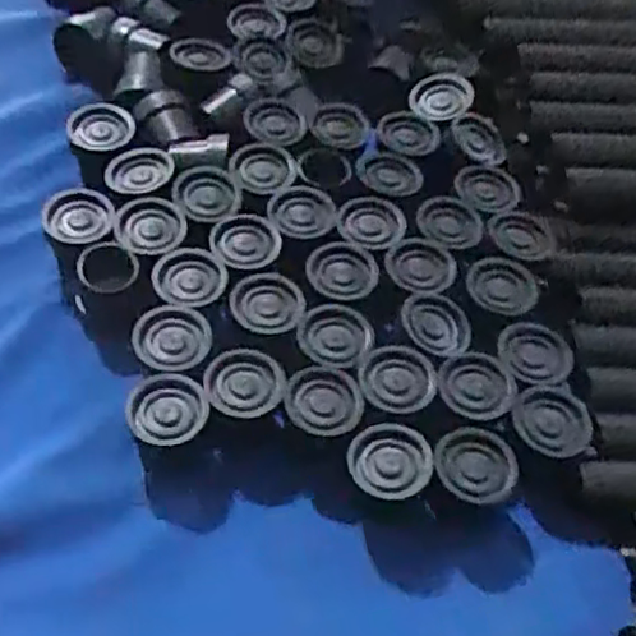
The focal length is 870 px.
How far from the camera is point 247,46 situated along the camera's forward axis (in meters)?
0.51

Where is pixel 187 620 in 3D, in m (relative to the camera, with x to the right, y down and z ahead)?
(-0.054, 0.125, 0.352)

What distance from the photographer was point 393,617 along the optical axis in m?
0.36

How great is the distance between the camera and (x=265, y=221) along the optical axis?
43.8 cm

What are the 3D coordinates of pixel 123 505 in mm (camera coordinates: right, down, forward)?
(-84, 81, 368)

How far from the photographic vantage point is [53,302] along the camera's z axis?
41.9 cm

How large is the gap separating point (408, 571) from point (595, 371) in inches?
5.50

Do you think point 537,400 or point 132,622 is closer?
point 132,622

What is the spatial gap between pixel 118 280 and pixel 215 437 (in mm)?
95

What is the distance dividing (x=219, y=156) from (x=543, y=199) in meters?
0.18

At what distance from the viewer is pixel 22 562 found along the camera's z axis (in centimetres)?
35.3

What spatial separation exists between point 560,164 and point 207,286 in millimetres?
227

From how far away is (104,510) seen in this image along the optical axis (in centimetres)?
36.7

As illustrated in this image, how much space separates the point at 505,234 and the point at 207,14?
0.21m

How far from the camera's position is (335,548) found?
0.37 meters

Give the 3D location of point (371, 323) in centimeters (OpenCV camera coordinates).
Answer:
(2.5, 0.3, 41.3)

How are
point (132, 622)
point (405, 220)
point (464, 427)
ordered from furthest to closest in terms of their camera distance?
point (405, 220) > point (464, 427) > point (132, 622)

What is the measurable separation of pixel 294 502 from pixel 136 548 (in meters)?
0.07

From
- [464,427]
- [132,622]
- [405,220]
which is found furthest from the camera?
[405,220]

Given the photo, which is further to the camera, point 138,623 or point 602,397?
point 602,397

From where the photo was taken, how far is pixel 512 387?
40.1cm

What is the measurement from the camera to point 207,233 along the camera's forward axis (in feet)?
1.42

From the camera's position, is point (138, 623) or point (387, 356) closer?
point (138, 623)
